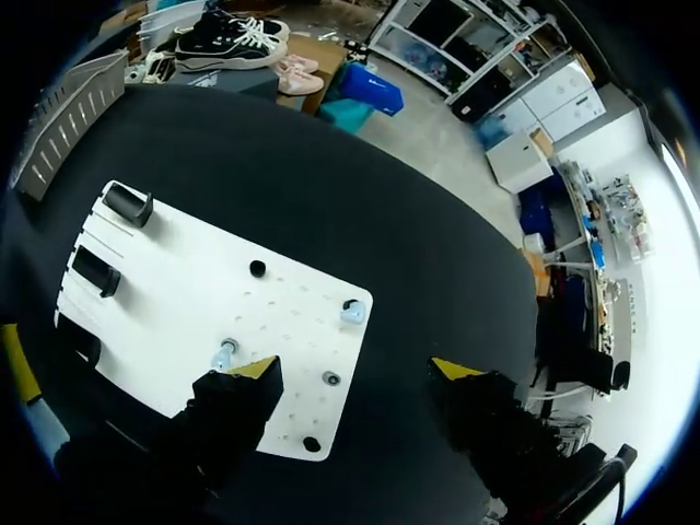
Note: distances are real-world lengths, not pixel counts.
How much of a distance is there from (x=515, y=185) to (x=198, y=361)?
2749 millimetres

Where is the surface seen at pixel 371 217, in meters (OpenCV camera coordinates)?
(0.017, -0.059, 0.231)

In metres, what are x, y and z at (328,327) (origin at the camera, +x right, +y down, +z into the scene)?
(-0.021, 0.042, 0.179)

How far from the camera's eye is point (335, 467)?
15.5 centimetres

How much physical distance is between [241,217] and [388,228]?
0.146 metres

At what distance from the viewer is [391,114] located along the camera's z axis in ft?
3.310

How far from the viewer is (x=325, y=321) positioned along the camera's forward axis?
179 millimetres

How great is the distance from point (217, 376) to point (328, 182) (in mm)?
202

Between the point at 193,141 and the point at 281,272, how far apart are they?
178 mm

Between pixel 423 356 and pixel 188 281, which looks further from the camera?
pixel 423 356

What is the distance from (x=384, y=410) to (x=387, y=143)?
5.196 ft

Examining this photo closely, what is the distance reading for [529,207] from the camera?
1954 millimetres

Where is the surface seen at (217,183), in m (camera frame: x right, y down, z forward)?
(-0.126, -0.084, 0.172)

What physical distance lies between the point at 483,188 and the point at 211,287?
227.0 centimetres

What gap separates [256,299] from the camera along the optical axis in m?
0.161

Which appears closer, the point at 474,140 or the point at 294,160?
the point at 294,160

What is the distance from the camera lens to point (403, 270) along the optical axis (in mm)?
231

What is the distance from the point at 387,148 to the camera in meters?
1.368

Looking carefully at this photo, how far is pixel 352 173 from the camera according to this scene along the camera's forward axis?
0.235 meters

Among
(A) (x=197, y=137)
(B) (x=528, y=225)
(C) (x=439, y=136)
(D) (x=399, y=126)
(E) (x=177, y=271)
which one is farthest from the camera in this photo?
(B) (x=528, y=225)

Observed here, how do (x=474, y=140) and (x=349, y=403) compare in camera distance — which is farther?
(x=474, y=140)

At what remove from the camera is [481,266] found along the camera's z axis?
0.294 m

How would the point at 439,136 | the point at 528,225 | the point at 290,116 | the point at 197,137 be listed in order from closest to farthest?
the point at 197,137 < the point at 290,116 < the point at 439,136 < the point at 528,225
